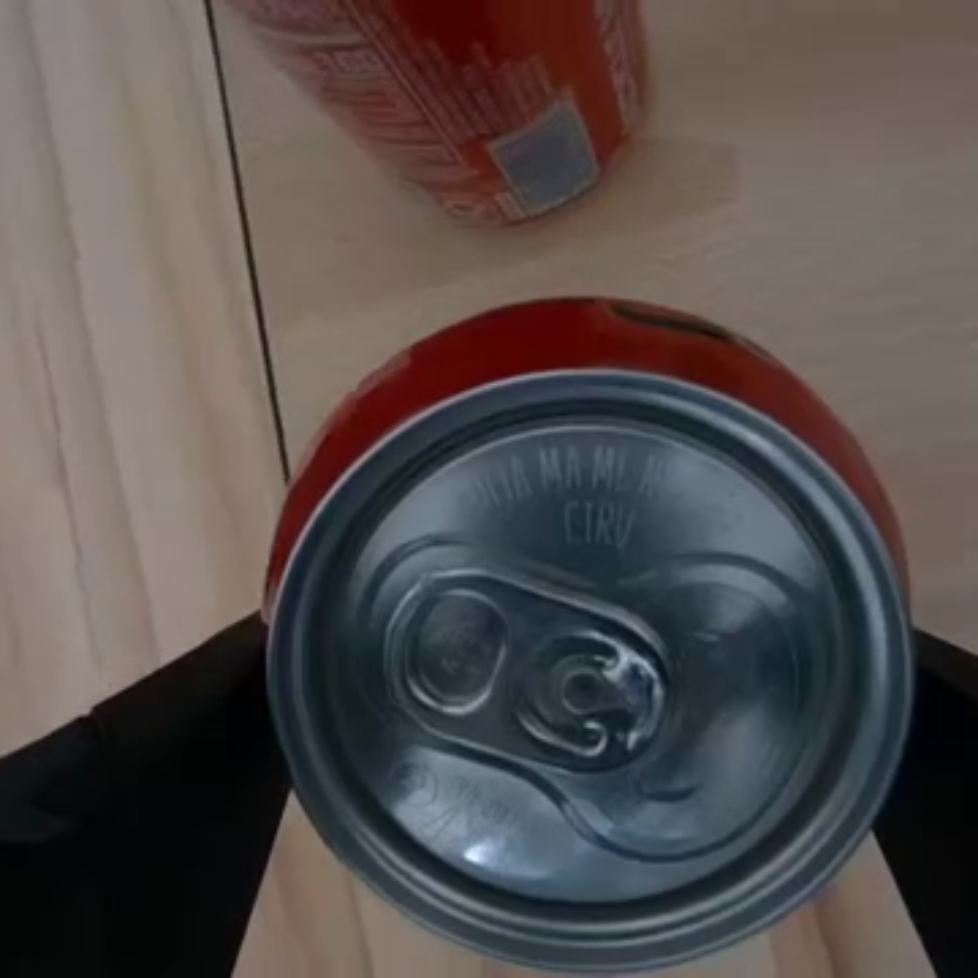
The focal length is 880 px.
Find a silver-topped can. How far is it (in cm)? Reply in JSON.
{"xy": [590, 669], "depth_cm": 8.2}
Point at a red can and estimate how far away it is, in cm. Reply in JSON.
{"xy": [482, 91], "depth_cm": 14.0}
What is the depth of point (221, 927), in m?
0.081
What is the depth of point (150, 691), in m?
0.079
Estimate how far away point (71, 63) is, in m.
0.283
